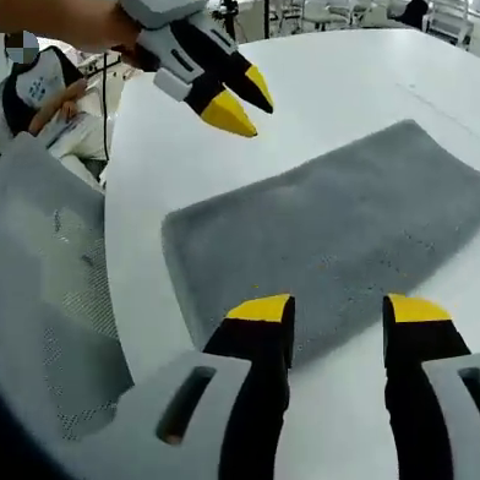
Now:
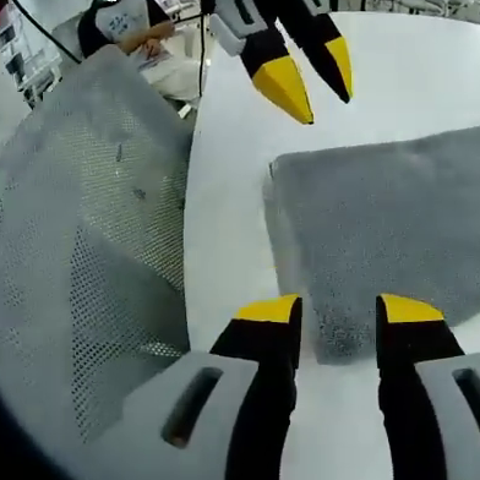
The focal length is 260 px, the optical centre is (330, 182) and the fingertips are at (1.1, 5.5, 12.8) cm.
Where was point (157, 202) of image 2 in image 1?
[88, 270]
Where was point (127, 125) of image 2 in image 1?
[52, 204]
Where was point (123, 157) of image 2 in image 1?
[60, 225]
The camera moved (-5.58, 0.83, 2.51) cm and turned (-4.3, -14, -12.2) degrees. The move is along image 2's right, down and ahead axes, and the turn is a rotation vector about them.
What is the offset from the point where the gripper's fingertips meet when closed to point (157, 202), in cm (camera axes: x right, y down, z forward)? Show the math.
In image 1: (88, 270)
Lens distortion: too large to triangulate
Depth ≈ 21.4 cm
Right of the camera ≈ -17.1 cm
Down from the camera ≈ 2.0 cm
From the fingertips = (right, down, depth) - fingertips = (-17.1, 2.0, 21.4) - (1.1, 5.5, 12.8) = (-18.2, -3.5, 8.6) cm
Would the fingertips close on that exact spot? no
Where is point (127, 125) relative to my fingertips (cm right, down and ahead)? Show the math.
In image 1: (52, 204)
Lens distortion: too large to triangulate
Depth ≈ 20.9 cm
Right of the camera ≈ -21.6 cm
Down from the camera ≈ -6.0 cm
From the fingertips = (right, down, depth) - fingertips = (-21.6, -6.0, 20.9) - (1.1, 5.5, 12.8) = (-22.7, -11.5, 8.1) cm
Would the fingertips close on that exact spot? no
